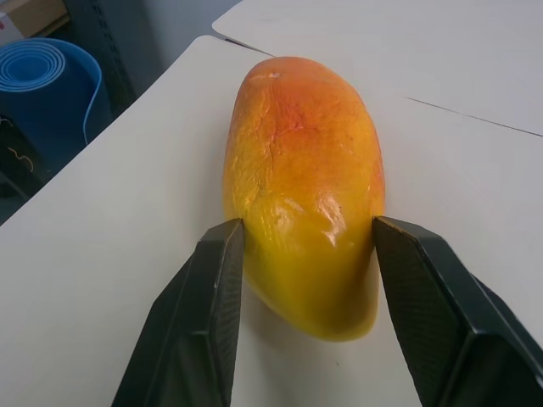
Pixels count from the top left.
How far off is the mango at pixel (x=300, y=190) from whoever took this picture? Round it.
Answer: ~9 cm
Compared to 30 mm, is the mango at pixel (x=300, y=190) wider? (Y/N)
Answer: Y
